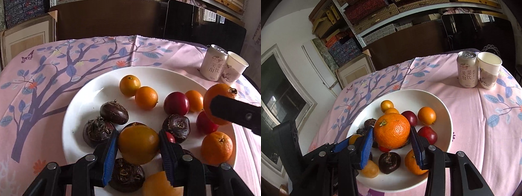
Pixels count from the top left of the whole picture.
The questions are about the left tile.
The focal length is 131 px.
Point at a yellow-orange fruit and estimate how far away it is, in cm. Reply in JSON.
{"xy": [138, 146], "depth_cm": 9.8}
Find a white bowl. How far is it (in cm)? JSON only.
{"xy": [89, 97], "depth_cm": 19.8}
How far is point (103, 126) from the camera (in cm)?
15.1
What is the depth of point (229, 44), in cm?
101.3
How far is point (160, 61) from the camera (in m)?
0.347
